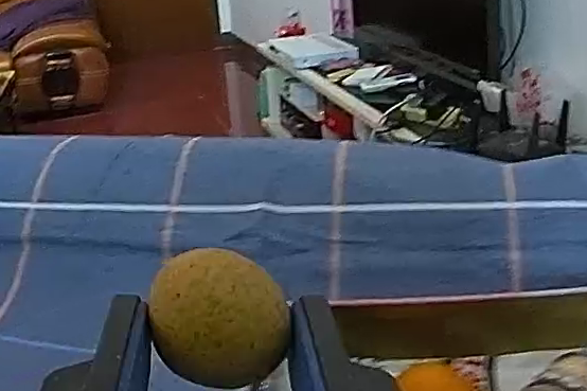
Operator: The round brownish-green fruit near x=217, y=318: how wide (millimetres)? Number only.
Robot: 25
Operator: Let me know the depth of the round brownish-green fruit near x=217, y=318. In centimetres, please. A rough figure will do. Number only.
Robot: 11
